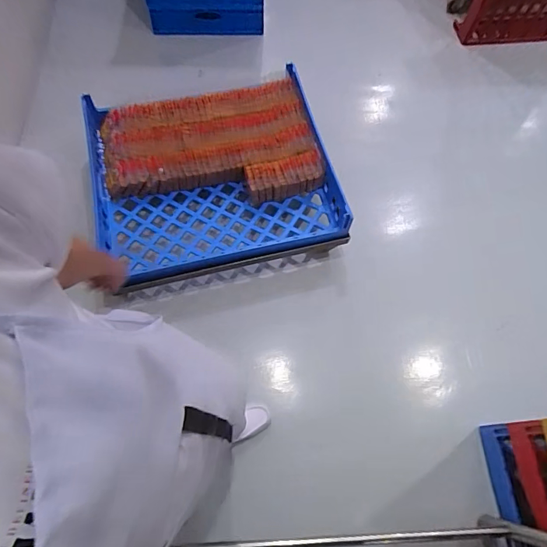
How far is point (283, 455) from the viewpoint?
4.079 feet

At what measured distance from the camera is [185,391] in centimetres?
40.5

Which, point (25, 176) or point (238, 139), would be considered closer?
point (238, 139)

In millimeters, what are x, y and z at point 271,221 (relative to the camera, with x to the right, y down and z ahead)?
(-7, -174, 1397)

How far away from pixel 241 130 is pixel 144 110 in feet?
1.127

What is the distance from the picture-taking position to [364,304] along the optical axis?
56.17 inches

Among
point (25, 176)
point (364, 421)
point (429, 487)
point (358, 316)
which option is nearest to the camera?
point (429, 487)

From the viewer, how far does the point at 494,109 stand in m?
1.831

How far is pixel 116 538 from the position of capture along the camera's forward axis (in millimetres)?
250

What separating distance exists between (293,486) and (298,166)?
0.984m

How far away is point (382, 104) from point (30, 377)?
193.2 centimetres

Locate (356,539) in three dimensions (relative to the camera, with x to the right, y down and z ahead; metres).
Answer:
(0.195, 0.628, 0.981)

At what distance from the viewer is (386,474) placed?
1185mm

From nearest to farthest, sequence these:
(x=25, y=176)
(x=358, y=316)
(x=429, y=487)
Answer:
(x=429, y=487) → (x=358, y=316) → (x=25, y=176)

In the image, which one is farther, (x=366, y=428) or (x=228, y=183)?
(x=228, y=183)

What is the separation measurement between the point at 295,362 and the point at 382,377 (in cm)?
28.4

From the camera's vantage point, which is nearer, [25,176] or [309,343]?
[309,343]

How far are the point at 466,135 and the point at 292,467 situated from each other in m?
1.543

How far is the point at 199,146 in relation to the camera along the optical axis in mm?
1405

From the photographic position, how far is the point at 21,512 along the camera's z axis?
0.636ft

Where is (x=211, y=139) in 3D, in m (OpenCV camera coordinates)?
(-0.211, -0.458, 1.422)

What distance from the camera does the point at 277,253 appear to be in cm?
130.5

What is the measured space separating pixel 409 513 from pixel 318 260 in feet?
2.605
